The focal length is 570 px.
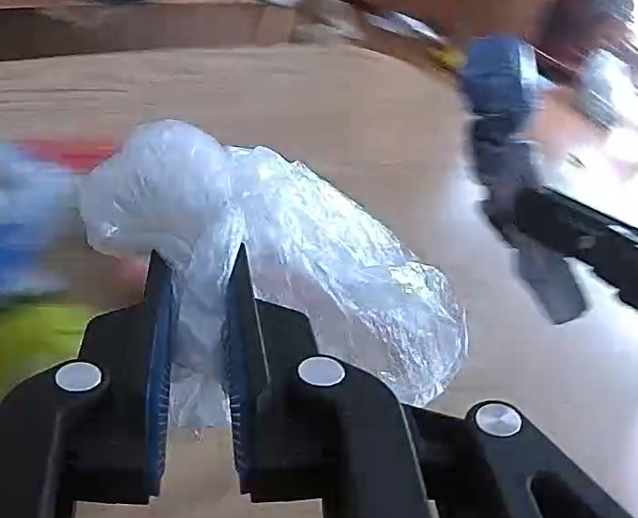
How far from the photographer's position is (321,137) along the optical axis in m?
0.494

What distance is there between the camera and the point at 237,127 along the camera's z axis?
1.520 ft

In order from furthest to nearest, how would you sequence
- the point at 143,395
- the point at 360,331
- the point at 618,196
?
the point at 618,196, the point at 360,331, the point at 143,395

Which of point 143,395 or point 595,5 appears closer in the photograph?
point 143,395

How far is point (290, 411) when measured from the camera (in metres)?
0.082

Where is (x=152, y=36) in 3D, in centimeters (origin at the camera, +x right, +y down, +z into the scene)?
(-41.9, -56.3, 133.1)

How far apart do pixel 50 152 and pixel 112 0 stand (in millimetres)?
742

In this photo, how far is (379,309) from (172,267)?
0.162 feet

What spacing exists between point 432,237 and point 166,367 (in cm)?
36.5

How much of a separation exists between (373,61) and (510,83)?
473 mm

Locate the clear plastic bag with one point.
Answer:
(263, 256)

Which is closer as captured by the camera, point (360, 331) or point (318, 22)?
point (360, 331)

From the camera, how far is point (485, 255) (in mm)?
441

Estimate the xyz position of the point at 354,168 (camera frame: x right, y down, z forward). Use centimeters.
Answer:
(3.0, -7.4, 47.1)

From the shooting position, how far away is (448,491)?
0.079m

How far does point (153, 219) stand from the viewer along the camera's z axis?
0.388ft

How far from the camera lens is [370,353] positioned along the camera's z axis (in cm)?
13.1

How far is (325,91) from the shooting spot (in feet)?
1.846
